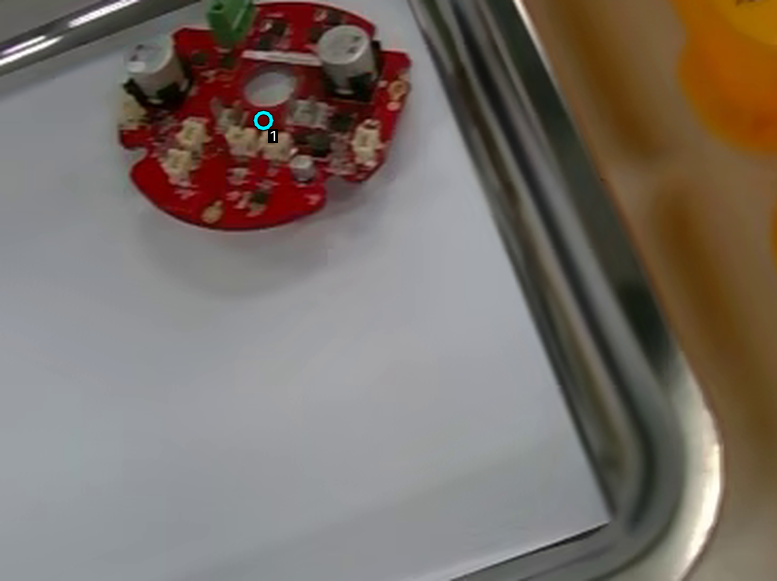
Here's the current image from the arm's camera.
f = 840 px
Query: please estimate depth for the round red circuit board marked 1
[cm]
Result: From where the picture was taken, the round red circuit board marked 1 is about 26.1 centimeters away.
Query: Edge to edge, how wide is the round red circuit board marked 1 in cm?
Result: Side to side, the width of the round red circuit board marked 1 is about 9.7 centimeters.
